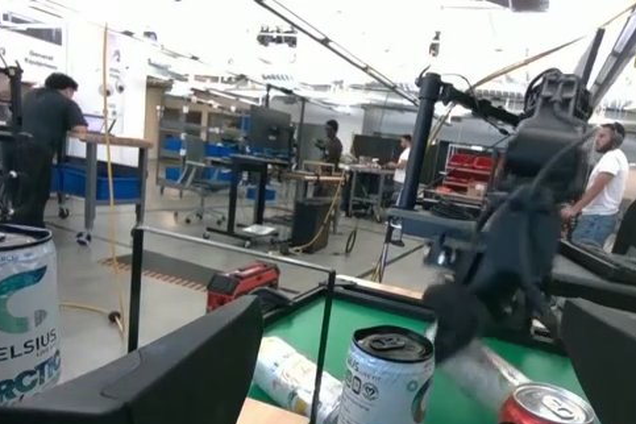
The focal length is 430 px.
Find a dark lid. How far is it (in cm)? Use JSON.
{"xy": [390, 343], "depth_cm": 27.5}
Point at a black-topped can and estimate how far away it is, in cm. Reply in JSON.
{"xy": [387, 381], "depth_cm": 25.3}
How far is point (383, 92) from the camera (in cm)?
520.3
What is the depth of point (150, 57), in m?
5.020
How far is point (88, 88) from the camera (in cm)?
425.8
